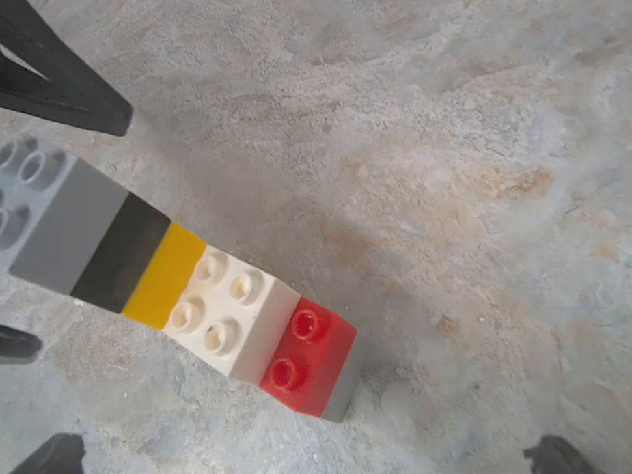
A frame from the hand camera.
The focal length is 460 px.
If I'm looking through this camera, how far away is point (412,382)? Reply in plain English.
17.8 centimeters from the camera.
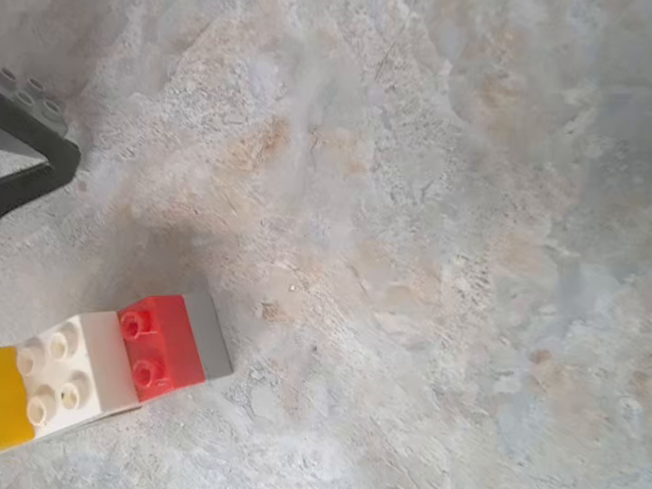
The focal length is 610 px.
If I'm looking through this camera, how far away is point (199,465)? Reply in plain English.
24.7 centimeters from the camera.
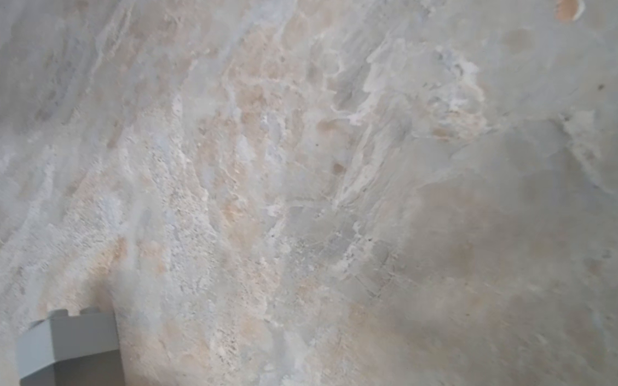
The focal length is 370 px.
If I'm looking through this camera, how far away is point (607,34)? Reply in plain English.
10.9 centimeters from the camera.
